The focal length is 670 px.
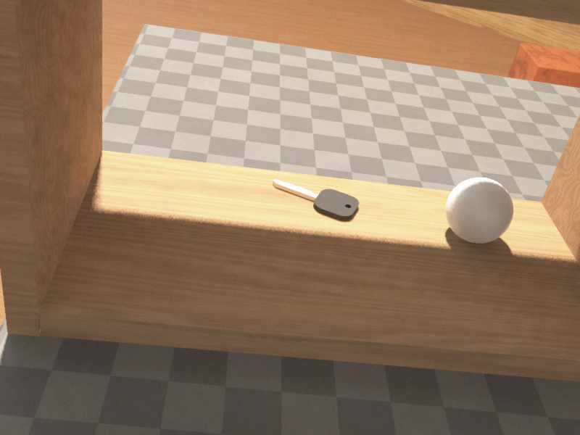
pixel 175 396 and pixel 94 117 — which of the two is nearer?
pixel 175 396

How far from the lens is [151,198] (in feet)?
1.344

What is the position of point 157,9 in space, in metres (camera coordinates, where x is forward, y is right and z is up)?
(2.980, -0.587, 0.921)

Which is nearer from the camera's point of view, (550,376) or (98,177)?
(550,376)

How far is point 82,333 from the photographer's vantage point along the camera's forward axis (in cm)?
32.7

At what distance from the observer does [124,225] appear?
38.3cm

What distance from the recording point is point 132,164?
0.437 m

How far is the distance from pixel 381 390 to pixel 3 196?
19.7 cm

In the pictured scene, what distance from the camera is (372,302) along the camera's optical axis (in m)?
0.363

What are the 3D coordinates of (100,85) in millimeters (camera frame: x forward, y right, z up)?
(413, -117, 81)

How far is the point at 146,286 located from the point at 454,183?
0.270 m

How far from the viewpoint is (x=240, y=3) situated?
3223 mm

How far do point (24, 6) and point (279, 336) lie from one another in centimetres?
18.6

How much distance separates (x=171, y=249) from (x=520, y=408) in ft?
0.658

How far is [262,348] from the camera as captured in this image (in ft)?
1.108

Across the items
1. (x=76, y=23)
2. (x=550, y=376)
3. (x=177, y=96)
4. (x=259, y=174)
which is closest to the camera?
(x=76, y=23)

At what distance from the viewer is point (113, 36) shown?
8.710 ft

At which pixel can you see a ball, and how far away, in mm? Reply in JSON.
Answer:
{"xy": [479, 210], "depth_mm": 399}
